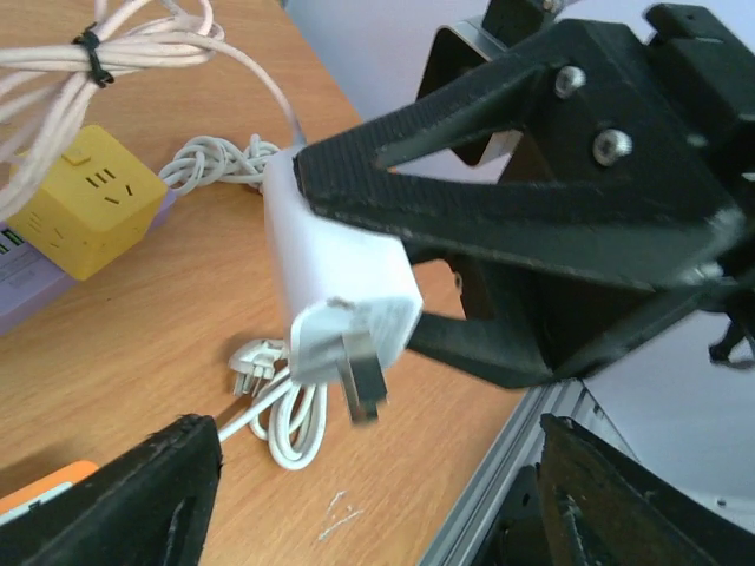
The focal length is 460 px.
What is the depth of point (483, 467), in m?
0.473
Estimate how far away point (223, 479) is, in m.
0.314
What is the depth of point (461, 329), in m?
0.136
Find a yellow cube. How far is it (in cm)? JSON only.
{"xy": [96, 205], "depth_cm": 25.6}
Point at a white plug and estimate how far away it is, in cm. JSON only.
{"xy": [347, 283], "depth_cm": 8.8}
